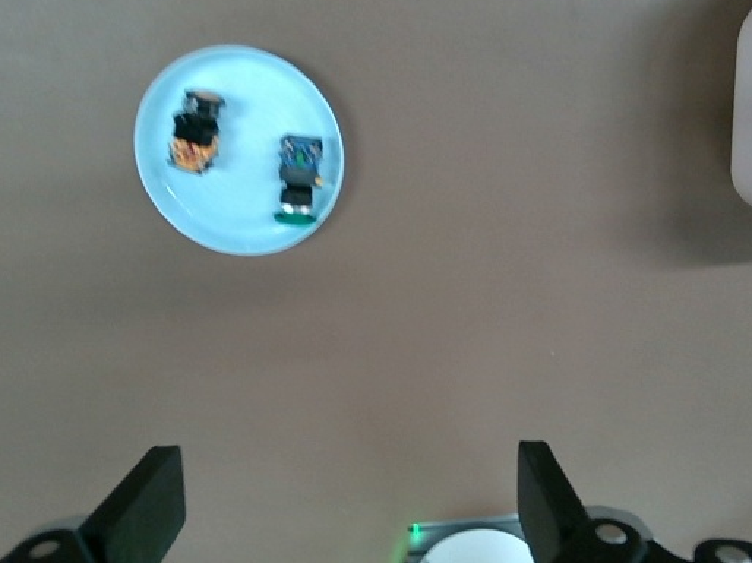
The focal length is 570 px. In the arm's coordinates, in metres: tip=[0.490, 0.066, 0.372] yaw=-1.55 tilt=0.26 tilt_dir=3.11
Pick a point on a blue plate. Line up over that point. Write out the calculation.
Blue plate: pixel (221, 206)
Spot straight below the gripper: (384, 169)
Error right in the picture ≈ -0.153 m
Error up in the picture ≈ -0.031 m
Picture right, in the arm's axes = (cos(yaw), sin(yaw)) = (cos(-1.55), sin(-1.55)) = (0.021, -1.000)
Picture up, in the arm's axes = (-sin(yaw), cos(yaw)) = (1.000, 0.021)
Move = error right × picture right + error up × picture up = -0.153 × (0.021, -1.000) + (-0.031) × (1.000, 0.021) = (-0.034, 0.152) m
New position = tip + move = (0.490, 0.066) + (-0.034, 0.152) = (0.456, 0.218) m
Length of the move = √((-0.034)² + 0.152²) = 0.156 m
Lined up before moving (within 0.02 m)? 0.156 ≥ 0.02, so no
